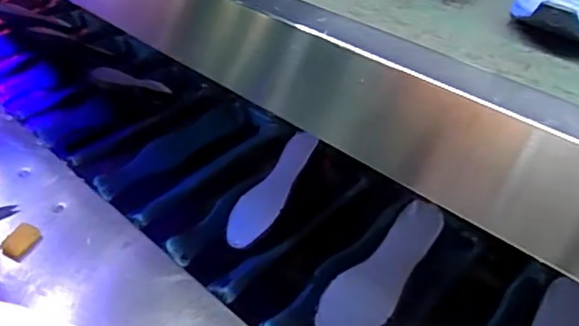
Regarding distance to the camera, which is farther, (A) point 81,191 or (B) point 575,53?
(A) point 81,191

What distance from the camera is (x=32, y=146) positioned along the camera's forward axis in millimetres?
970

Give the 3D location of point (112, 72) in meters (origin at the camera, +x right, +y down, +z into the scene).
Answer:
(-0.342, -0.174, 1.087)

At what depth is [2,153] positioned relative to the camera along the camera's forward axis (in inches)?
37.72

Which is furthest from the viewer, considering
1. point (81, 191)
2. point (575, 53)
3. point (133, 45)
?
point (133, 45)

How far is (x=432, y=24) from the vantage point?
0.488 meters

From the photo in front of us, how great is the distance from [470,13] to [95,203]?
60.6cm

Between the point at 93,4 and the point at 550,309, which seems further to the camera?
the point at 550,309

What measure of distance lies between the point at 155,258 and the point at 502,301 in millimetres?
487

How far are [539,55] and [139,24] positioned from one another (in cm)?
36.5

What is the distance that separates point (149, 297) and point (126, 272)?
0.051m

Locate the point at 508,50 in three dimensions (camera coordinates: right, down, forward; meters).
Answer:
(0.159, -0.086, 0.464)

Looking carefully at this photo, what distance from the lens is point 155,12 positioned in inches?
22.39

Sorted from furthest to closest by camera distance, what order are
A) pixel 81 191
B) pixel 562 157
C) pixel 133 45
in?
1. pixel 133 45
2. pixel 81 191
3. pixel 562 157

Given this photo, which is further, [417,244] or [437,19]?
[417,244]

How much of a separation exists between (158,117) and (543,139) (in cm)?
73.7

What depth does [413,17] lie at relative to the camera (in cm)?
49.9

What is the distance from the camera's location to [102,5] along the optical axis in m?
0.618

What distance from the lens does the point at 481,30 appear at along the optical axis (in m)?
0.490

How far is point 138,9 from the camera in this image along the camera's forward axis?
0.581 meters

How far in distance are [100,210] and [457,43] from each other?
598 millimetres

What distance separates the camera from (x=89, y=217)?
33.67 inches

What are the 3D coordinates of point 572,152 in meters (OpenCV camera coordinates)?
(0.243, -0.013, 0.571)
